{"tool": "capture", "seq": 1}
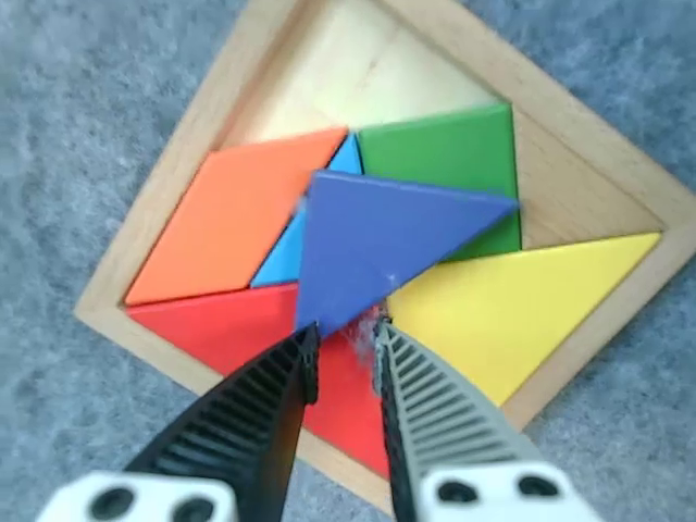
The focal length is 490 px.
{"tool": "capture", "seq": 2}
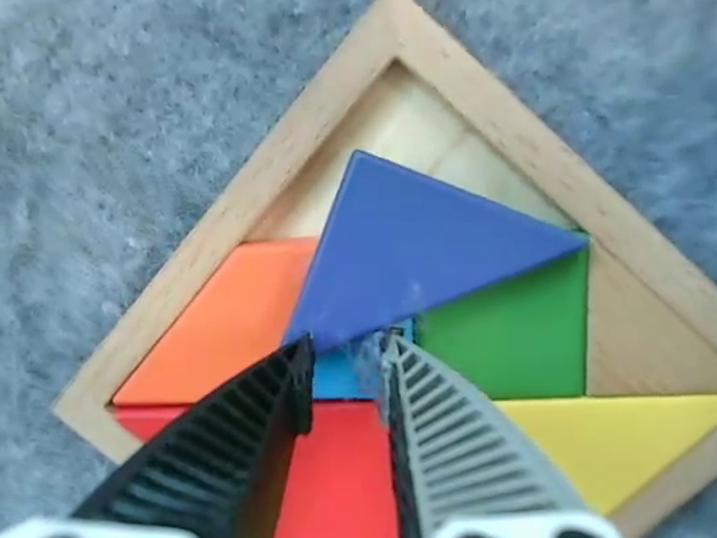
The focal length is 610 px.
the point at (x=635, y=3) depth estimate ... 12.2cm
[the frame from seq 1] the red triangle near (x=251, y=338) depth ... 13.2cm
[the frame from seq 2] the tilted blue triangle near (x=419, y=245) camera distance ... 11.3cm
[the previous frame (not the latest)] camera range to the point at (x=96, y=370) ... 15.0cm
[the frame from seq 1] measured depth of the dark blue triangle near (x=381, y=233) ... 11.3cm
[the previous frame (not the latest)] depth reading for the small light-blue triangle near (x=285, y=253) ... 12.5cm
